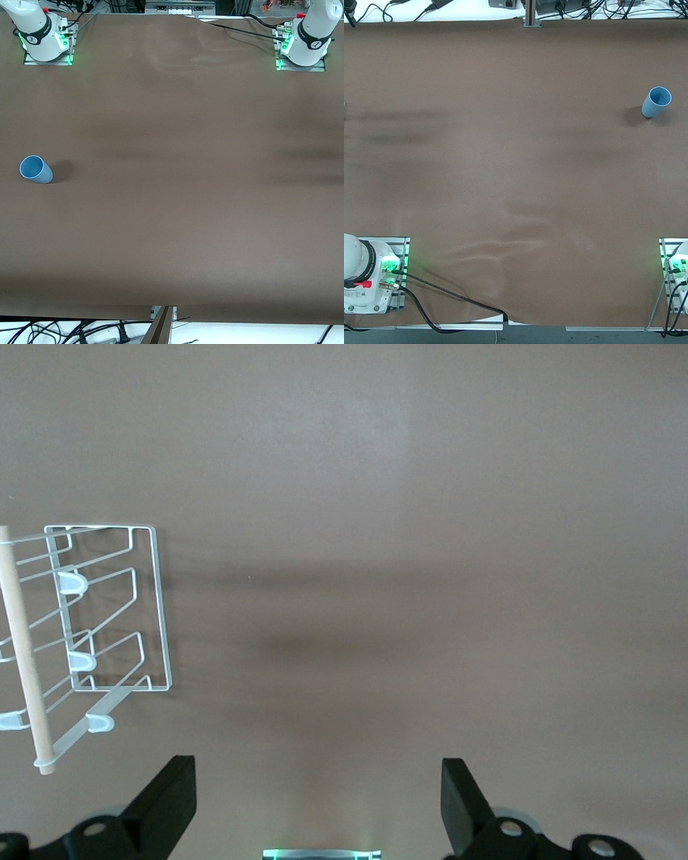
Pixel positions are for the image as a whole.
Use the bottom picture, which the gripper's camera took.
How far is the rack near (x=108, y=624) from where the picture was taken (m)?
Around 0.558 meters.
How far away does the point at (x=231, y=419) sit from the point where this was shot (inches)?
Around 19.3 inches.
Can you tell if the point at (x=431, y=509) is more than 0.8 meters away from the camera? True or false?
False.
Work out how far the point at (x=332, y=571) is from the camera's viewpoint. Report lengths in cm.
Around 54.5 centimeters.
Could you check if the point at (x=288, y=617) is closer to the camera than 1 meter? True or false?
True.
